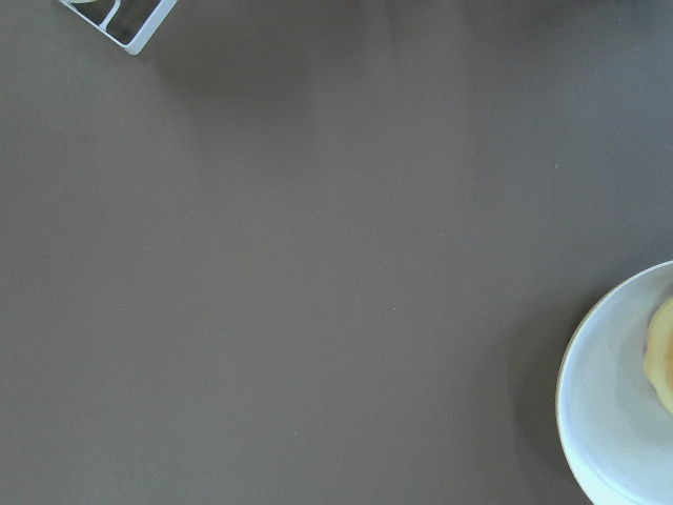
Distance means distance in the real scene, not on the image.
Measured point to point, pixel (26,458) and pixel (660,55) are 56.1 centimetres apart.
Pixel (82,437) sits 36.2 centimetres from the camera.
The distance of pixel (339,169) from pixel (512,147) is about 12.9 centimetres.
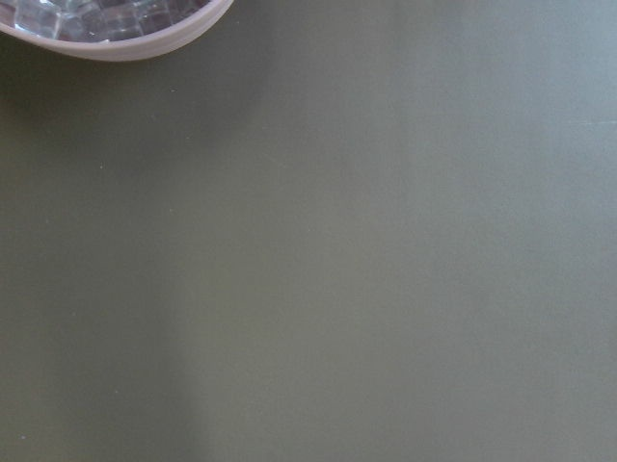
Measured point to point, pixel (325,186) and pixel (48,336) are 22.9 centimetres apart.
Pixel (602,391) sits 37.9 centimetres from the camera.
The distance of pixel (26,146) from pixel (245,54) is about 17.0 centimetres.
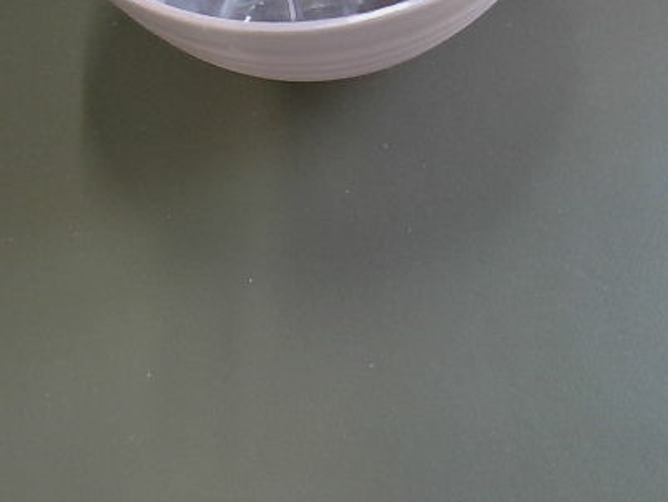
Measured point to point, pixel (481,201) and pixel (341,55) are 9.2 centimetres apart.
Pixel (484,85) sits 31.4 centimetres from the camera.
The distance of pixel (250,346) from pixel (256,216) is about 5.2 centimetres.
